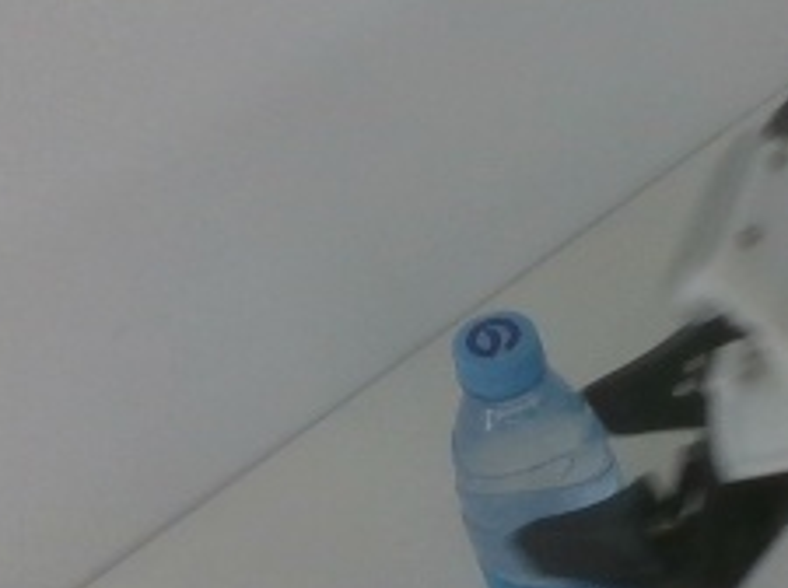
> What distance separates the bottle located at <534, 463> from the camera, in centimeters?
about 56.7 cm
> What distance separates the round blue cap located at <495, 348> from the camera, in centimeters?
about 55.2 cm
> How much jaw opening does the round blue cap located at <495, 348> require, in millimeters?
about 30 mm
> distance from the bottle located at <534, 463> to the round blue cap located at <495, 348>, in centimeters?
about 4.6 cm
